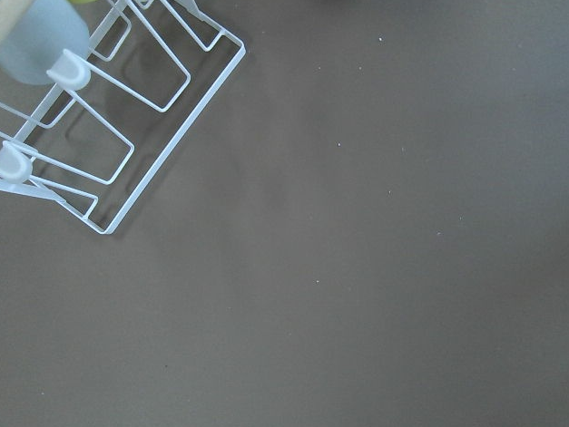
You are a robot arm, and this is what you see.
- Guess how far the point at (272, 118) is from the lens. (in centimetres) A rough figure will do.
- 41 cm.
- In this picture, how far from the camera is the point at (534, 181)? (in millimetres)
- 394 mm or so.
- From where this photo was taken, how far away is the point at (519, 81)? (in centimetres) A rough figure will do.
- The point at (519, 81) sits about 40 cm away.
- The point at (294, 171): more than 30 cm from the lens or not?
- yep
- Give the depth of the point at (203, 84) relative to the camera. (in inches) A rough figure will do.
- It's 16 in away.
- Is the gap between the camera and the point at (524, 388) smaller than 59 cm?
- yep
